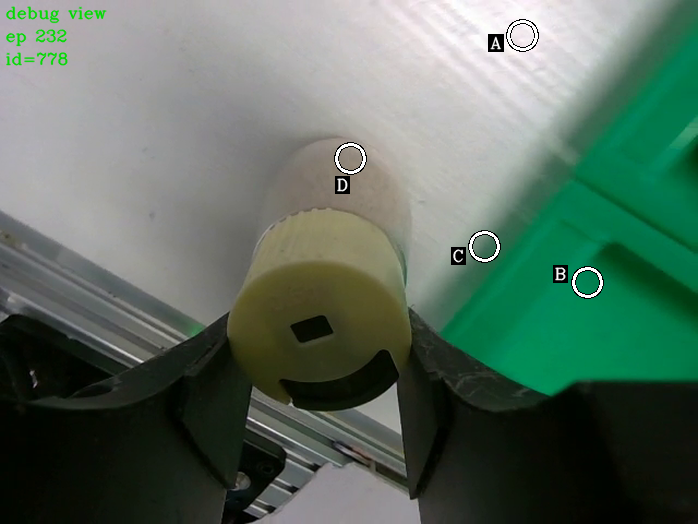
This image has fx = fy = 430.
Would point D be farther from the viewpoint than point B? nope
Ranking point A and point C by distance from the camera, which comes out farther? point C
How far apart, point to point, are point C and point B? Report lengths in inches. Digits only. 2.4
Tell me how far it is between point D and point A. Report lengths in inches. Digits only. 3.6
